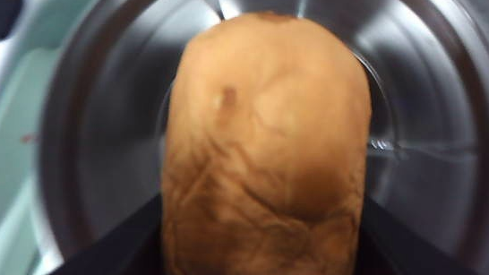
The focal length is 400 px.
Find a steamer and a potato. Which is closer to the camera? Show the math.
Steamer: at (428, 60), depth ≈ 13.3 cm
Potato: at (267, 177), depth ≈ 7.4 cm
Compare the depths: 7.4 < 13.3
Closer: potato
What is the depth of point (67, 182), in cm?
13.1
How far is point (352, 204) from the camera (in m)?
0.082
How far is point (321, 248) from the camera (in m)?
0.077
